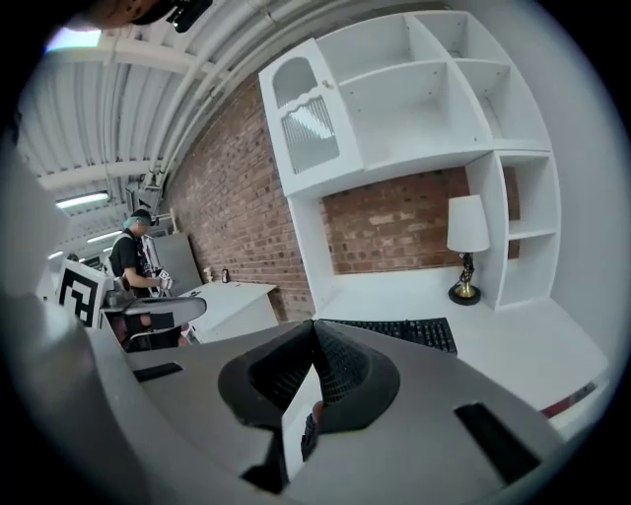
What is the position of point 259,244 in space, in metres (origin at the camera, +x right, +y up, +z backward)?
(-0.437, 0.051, -1.129)

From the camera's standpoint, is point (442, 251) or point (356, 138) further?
point (442, 251)

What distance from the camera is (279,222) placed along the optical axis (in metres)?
0.983

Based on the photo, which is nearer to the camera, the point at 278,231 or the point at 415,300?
the point at 415,300

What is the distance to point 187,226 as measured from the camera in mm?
1809

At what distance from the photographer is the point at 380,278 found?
2.249 ft

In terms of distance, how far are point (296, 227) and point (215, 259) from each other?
1.518 m

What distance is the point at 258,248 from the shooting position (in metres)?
1.147

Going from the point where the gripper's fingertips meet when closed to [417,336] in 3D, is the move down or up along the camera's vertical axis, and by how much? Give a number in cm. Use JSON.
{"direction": "down", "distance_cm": 18.5}

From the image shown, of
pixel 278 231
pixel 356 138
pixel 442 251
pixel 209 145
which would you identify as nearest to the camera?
pixel 356 138

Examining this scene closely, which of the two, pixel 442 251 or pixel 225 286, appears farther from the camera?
pixel 225 286

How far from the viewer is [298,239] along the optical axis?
0.577m

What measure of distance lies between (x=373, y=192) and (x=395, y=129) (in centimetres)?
30.3

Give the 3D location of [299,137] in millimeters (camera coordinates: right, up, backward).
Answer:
(-56, 392, -445)

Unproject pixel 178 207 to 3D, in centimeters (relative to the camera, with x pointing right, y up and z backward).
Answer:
(-219.4, 69.1, -185.6)

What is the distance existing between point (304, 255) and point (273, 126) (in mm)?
527

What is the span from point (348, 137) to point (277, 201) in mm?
665

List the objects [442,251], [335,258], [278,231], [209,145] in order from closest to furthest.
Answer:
[442,251], [335,258], [278,231], [209,145]

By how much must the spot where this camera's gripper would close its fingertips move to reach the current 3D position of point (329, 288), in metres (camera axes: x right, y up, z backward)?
(0.080, -0.143, -0.648)

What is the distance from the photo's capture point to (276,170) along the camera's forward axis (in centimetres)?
87.8

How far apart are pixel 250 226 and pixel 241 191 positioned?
292 millimetres

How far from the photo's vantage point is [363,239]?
0.759 meters

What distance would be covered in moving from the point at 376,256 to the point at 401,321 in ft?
1.309

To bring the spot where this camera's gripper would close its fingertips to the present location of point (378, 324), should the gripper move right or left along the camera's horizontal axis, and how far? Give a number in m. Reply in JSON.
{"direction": "right", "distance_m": 0.204}

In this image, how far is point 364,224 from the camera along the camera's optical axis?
0.736m

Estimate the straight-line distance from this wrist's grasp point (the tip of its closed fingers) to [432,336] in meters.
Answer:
0.424

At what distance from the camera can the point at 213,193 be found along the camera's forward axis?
1.270m
